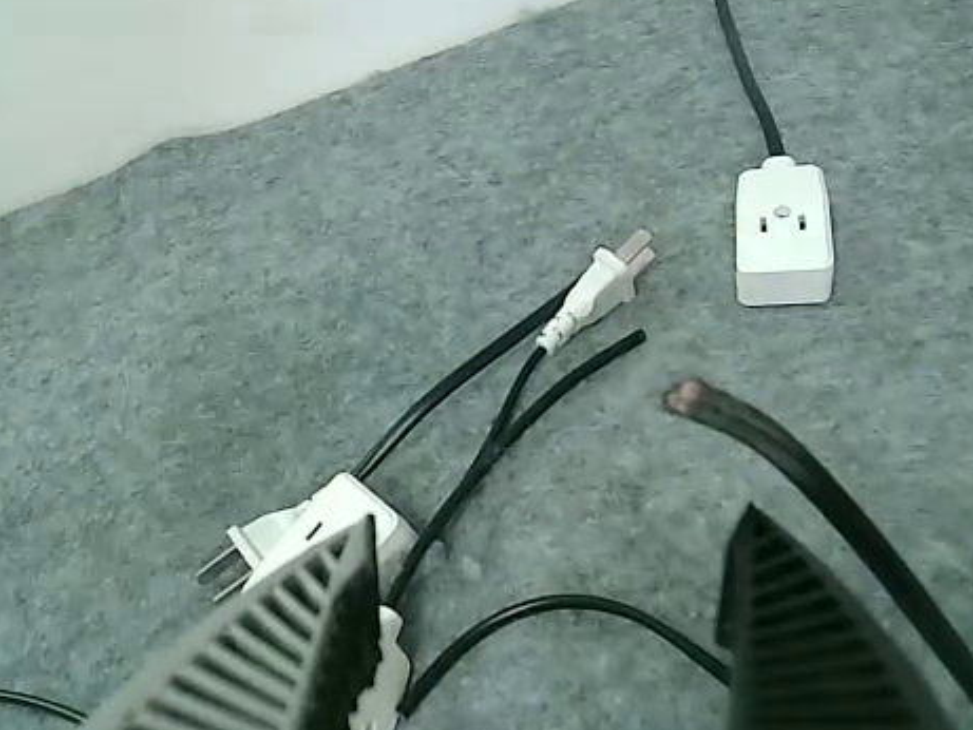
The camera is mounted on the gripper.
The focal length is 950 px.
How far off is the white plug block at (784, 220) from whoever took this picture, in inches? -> From the lens, the white plug block at (784, 220) is about 12.3 inches away.
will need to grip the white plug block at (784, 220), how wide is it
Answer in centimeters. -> The white plug block at (784, 220) is approximately 2.9 centimeters in width.
